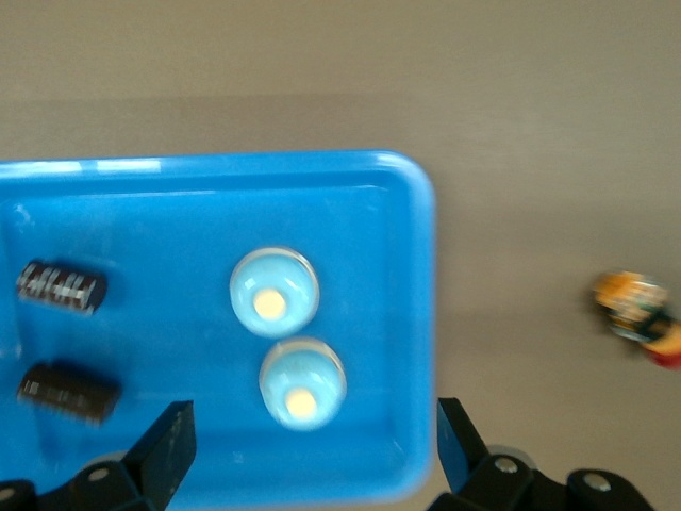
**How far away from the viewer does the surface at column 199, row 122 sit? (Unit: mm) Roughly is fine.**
From the lens, the surface at column 199, row 122 is about 293 mm away.

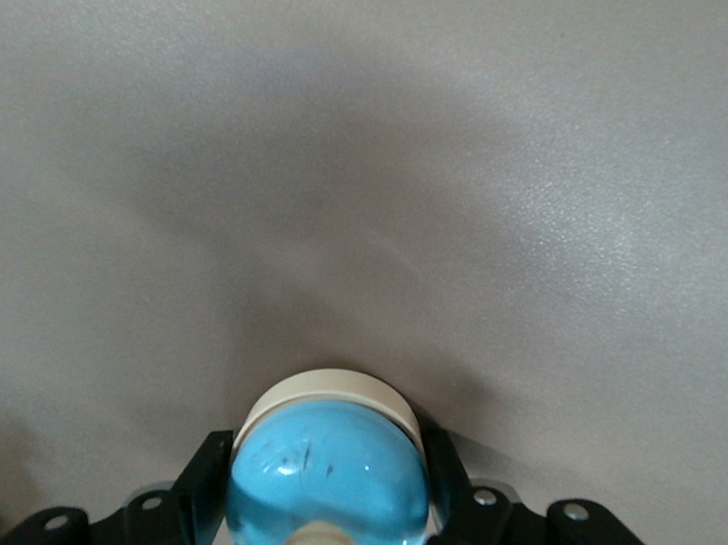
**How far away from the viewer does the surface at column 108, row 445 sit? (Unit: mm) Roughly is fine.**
From the lens, the surface at column 108, row 445 is about 164 mm away.

